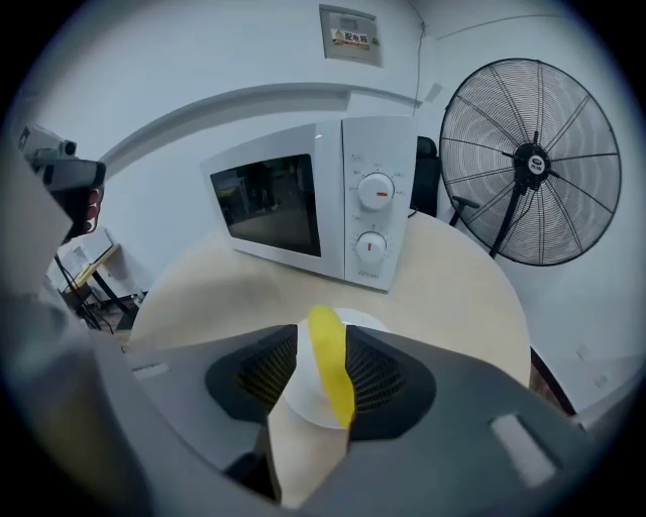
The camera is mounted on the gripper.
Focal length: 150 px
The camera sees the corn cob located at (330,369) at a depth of 13.9 cm.
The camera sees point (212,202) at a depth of 33.1 cm.
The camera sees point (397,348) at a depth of 6.1 cm.
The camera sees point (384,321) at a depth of 21.1 cm.
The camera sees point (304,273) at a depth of 31.5 cm.
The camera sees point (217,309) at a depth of 24.6 cm.
